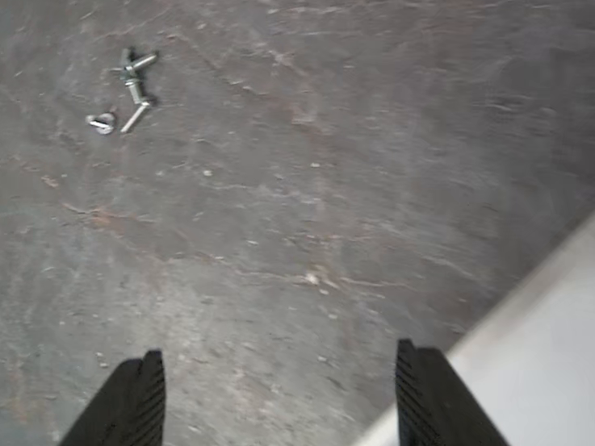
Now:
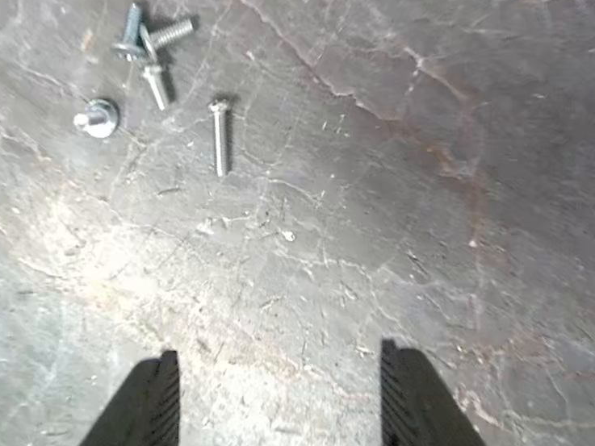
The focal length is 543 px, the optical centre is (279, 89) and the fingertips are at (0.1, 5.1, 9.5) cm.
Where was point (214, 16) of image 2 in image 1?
[167, 49]
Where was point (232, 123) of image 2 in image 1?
[177, 108]
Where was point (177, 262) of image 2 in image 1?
[146, 196]
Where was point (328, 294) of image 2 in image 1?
[230, 207]
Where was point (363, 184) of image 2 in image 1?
[249, 135]
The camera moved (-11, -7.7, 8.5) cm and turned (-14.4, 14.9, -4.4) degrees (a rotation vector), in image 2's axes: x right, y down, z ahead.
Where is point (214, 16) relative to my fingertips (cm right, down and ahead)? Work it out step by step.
Match in image 1: (167, 49)
Lens distortion: small
With the camera's turn undone = (167, 49) rotated by (14.4, -14.9, 4.4) degrees = (5, -122)
Disparity in x = 5 - 214 = -209 px
Pixels from centre = 5 - 279 = -274 px
Depth = (focal length · move right - pixels from centre · move ahead) / disparity = (543 · (-11) - (-274) · 8.5) / (-209) = (-5973 - (-2329)) / (-209) = -3644 / (-209) = 17.4 cm
Right of the camera = (x - centre x) · depth / focal length = (214 - 279) · 17.4 / 543 = -2.1 cm
Down from the camera = (y - centre y) · depth / focal length = (16 - 89) · 17.4 / 543 = -2.3 cm
From the fingertips = (right, down, depth) - fingertips = (-2.1, -2.3, 17.4) - (0.1, 5.1, 9.5) = (-2.2, -7.4, 7.9) cm
Between the fingers? no
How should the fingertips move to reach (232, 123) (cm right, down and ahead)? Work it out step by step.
Match in image 1: (177, 108)
Lens distortion: small
With the camera's turn undone = (177, 108) rotated by (14.4, -14.9, 4.4) degrees = (18, -51)
Disparity in x = 18 - 232 = -214 px
Pixels from centre = 18 - 279 = -261 px
Depth = (focal length · move right - pixels from centre · move ahead) / disparity = (543 · (-11) - (-261) · 8.5) / (-214) = (-5973 - (-2218.5)) / (-214) = -3754.5 / (-214) = 17.5 cm
Right of the camera = (x - centre x) · depth / focal length = (232 - 279) · 17.5 / 543 = -1.5 cm
Down from the camera = (y - centre y) · depth / focal length = (123 - 89) · 17.5 / 543 = 1.1 cm
From the fingertips = (right, down, depth) - fingertips = (-1.5, 1.1, 17.5) - (0.1, 5.1, 9.5) = (-1.6, -4.0, 8.0) cm
Between the fingers? no
